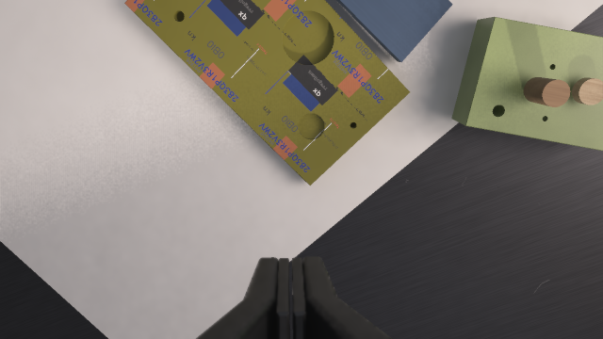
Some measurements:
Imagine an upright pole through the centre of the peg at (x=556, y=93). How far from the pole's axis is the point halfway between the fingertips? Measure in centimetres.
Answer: 17.7
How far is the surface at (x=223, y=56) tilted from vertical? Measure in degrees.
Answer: 90
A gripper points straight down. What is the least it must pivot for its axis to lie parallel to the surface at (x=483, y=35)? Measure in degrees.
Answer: 0
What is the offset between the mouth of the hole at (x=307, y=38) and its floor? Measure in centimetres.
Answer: 0.6
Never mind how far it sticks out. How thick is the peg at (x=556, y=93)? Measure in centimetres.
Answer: 1.9
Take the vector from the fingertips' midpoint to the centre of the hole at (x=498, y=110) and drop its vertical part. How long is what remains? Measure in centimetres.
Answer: 14.9
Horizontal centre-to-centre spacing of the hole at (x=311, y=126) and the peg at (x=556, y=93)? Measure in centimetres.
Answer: 17.6
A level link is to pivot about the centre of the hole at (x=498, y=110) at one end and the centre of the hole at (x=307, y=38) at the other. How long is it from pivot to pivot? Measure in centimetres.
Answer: 15.9
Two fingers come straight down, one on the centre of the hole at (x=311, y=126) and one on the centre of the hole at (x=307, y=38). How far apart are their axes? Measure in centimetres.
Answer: 7.2
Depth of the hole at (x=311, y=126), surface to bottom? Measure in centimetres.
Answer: 0.4
